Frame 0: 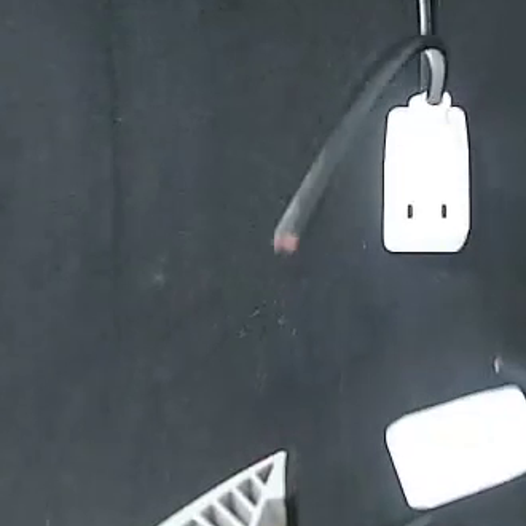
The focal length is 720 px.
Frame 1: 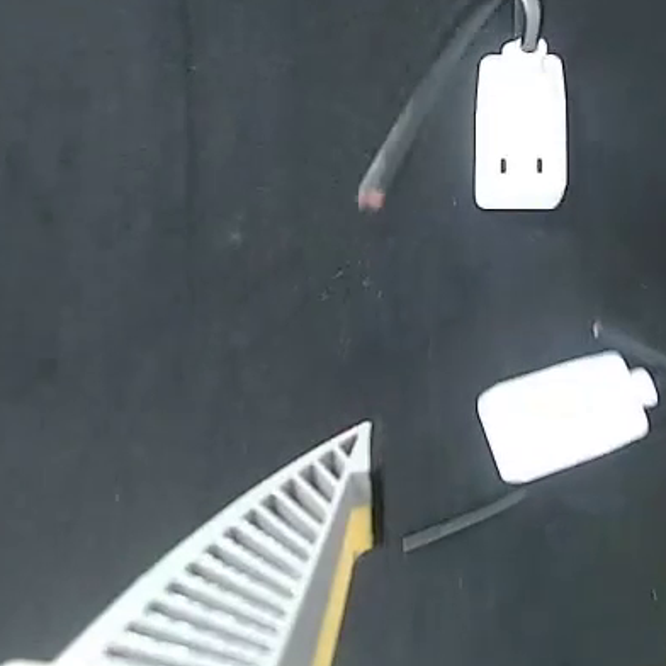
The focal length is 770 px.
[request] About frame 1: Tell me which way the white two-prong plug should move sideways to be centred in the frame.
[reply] Left.
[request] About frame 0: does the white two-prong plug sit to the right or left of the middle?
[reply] Right.
